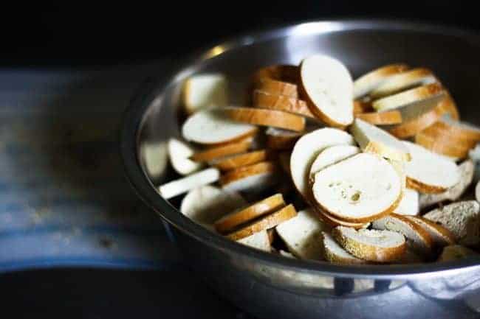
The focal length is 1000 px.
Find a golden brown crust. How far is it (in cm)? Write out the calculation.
Pixel: (266, 118)
Edges: (222, 111), (304, 124)
Size in pixels = √((304 - 222)² + (124 - 111)²) = 83 px
Real size ≈ 5.7 cm
Distance from the camera = focal length × real size / size in pixels = 1000 × 5.7 / 83 = 68.7 cm
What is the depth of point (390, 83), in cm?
73.9
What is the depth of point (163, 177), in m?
0.761
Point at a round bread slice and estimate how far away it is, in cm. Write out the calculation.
Pixel: (358, 188)
Edges: (312, 192), (402, 185)
Size in pixels = √((402 - 312)² + (192 - 185)²) = 90 px
Real size ≈ 5.7 cm
Distance from the camera = focal length × real size / size in pixels = 1000 × 5.7 / 90 = 63.3 cm
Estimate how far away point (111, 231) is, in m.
0.754
